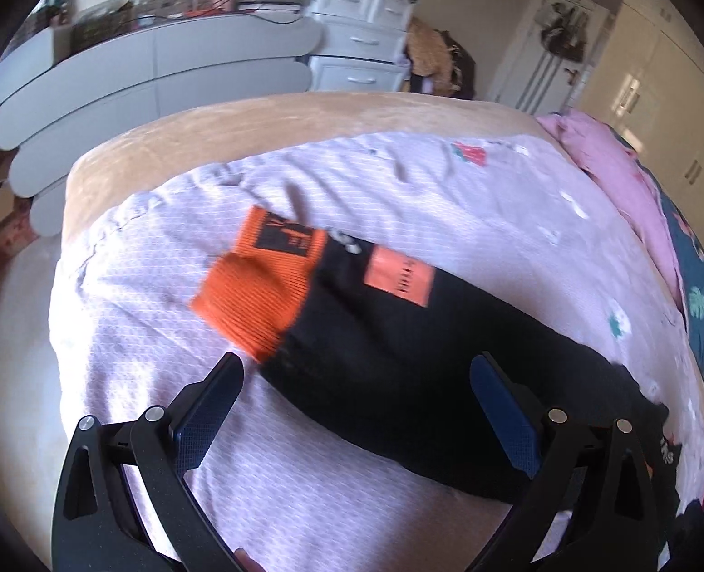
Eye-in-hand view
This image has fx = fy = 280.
Q1. Need depth of pixel column 386, row 212 from the camera. (Unit: cm) Answer in a sentence.
A1. The camera is separated from pixel column 386, row 212 by 21.7cm.

Q2. pixel column 274, row 210 vs pixel column 265, row 299, which is further away
Answer in a sentence.
A2. Seen from the camera, of pixel column 274, row 210 and pixel column 265, row 299 the further one is pixel column 274, row 210.

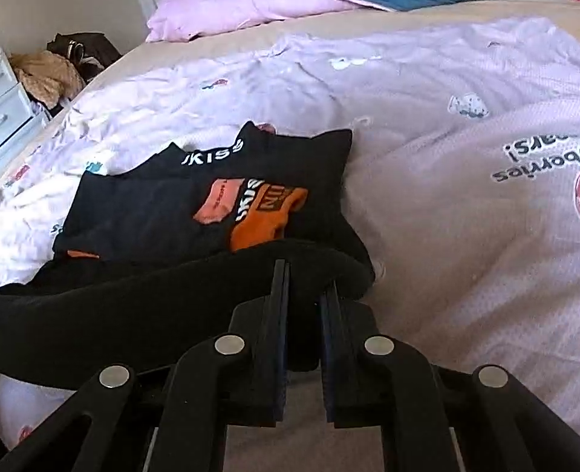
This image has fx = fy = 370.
Q3. Need depth of pixel column 118, row 90 from the camera. (Unit: cm) Answer in a sentence.
A3. The camera is separated from pixel column 118, row 90 by 78.0cm.

Q4. pixel column 244, row 450 vs pixel column 42, row 207, which is further away
Answer in a sentence.
A4. Seen from the camera, of pixel column 244, row 450 and pixel column 42, row 207 the further one is pixel column 42, row 207.

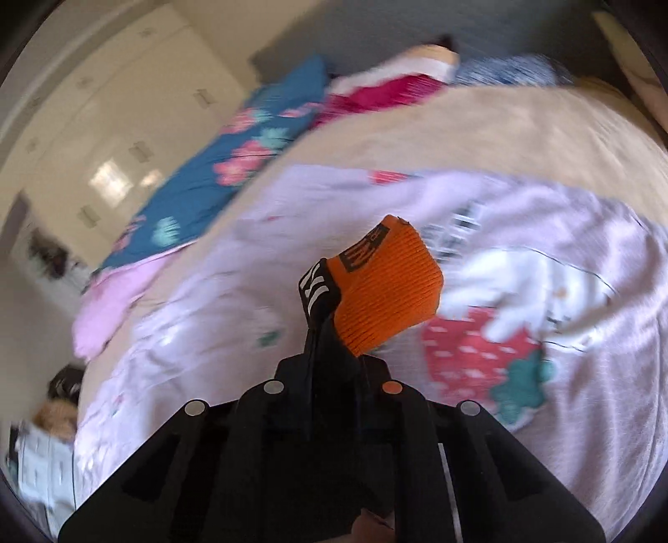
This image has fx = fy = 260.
Q5. Need depth of pixel column 261, row 66 from the camera. (Unit: cm) Answer in a sentence.
A5. The camera is separated from pixel column 261, row 66 by 132.0cm.

Q6. pixel column 178, row 127 vs pixel column 279, row 157, which is further away
Answer in a sentence.
A6. Seen from the camera, of pixel column 178, row 127 and pixel column 279, row 157 the further one is pixel column 178, row 127.

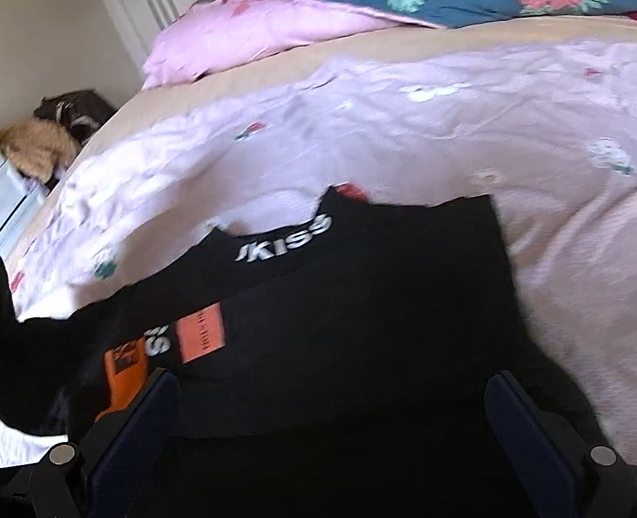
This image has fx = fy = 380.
Q7. Need depth of pixel column 39, row 297 from the camera. (Unit: cm) Answer in a sentence.
A7. The camera is separated from pixel column 39, row 297 by 44.9cm.

Q8. pixel column 606, row 246 vs pixel column 438, row 32, which is further away
Answer in a sentence.
A8. Seen from the camera, of pixel column 606, row 246 and pixel column 438, row 32 the further one is pixel column 438, row 32.

